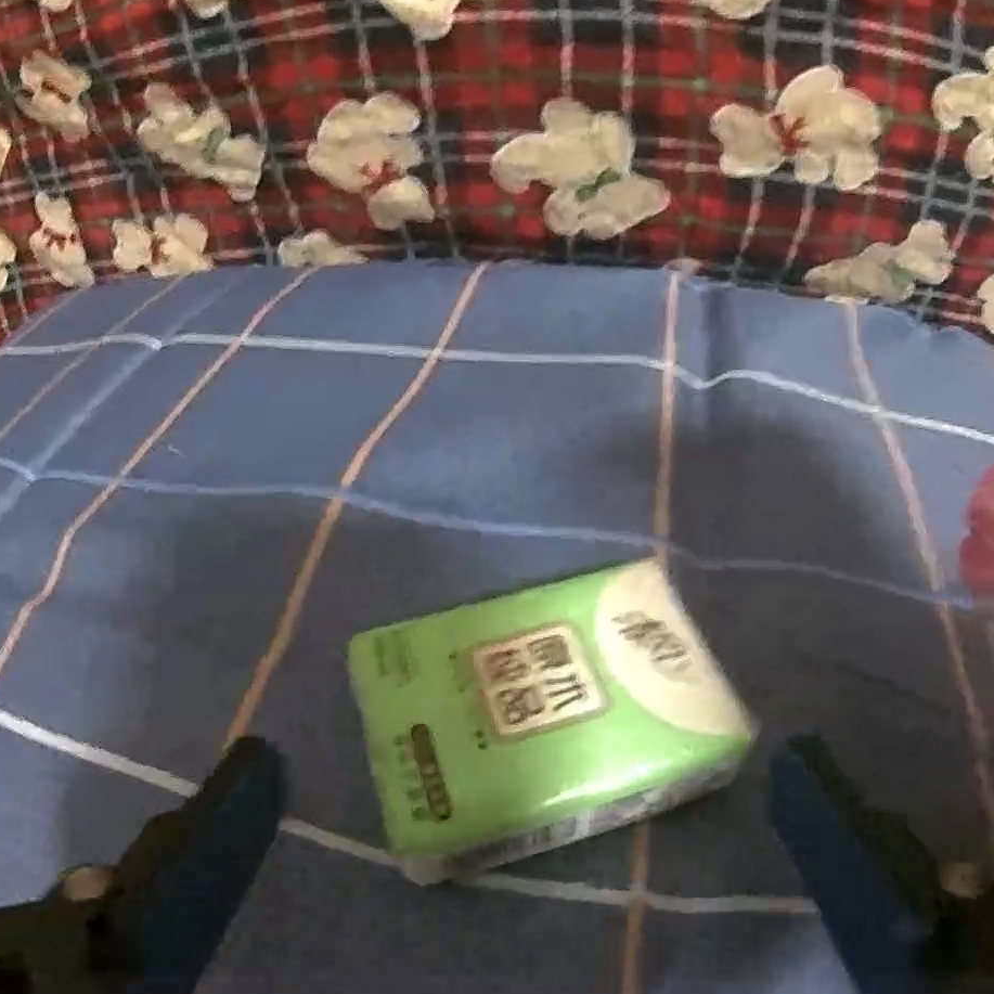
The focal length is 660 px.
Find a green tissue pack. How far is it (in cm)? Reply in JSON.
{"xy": [533, 720], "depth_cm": 11.5}
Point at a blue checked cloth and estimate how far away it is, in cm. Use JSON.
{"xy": [130, 553], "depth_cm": 17.4}
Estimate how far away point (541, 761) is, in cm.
11.0
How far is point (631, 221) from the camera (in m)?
0.271
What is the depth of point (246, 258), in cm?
32.0
